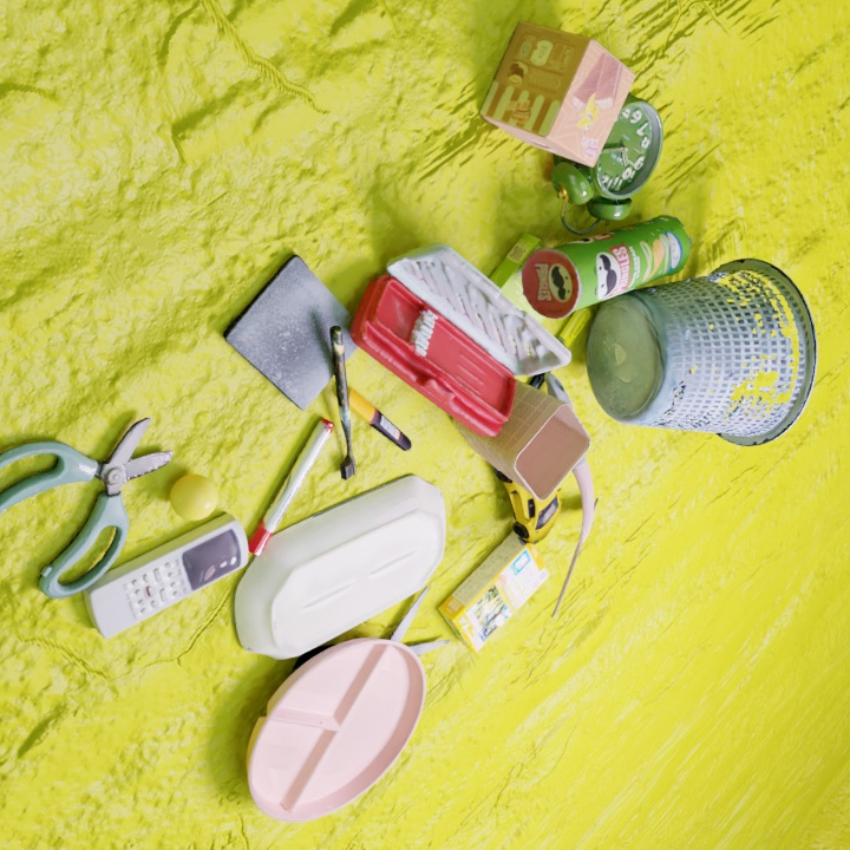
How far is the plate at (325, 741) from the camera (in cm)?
118.9
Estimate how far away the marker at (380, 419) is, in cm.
107.6
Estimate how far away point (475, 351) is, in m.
0.972
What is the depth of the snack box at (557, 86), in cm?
100.3
